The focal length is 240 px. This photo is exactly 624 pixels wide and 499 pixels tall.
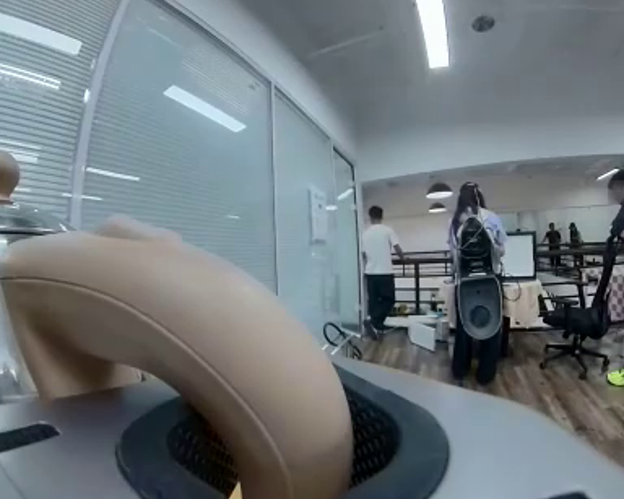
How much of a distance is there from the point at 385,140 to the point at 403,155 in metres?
0.34

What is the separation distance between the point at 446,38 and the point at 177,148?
2.19 metres

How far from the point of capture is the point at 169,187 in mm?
864

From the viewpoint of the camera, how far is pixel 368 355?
258.4cm

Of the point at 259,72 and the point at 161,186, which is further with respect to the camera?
the point at 259,72

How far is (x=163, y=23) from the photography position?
0.74 m

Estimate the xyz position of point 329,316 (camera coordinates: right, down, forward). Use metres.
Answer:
(0.164, 0.628, 2.288)

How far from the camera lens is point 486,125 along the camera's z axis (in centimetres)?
265.2

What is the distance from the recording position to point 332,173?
250.2 cm

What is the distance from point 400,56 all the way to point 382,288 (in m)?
3.02

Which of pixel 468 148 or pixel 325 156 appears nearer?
pixel 325 156

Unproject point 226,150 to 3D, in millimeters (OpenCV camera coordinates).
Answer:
(-434, -509, 1149)

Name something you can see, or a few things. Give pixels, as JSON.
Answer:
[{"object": "handle", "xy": [207, 369]}]

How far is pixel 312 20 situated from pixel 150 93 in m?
2.35

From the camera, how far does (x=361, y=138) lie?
133.43 inches

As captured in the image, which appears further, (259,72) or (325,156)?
(325,156)

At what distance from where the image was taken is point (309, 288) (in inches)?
75.86

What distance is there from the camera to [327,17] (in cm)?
199.8
